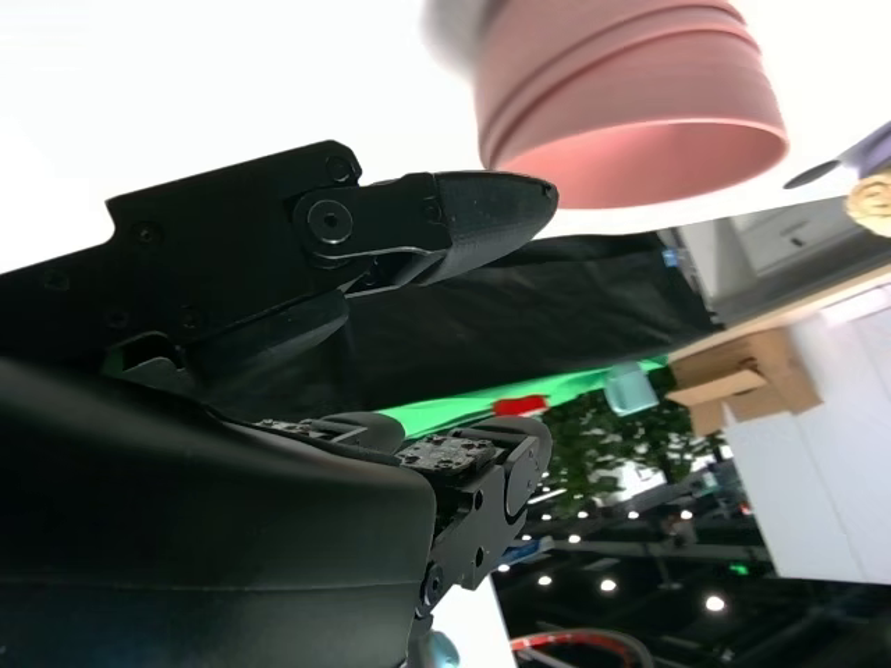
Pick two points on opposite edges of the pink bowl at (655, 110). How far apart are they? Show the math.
Real size ≈ 11.1 cm
Edges: (478, 104), (776, 104)
Apparent size = 776 − 478 = 298 px
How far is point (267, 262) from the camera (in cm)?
9.1
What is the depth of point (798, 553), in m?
2.134
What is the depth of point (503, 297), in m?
0.965
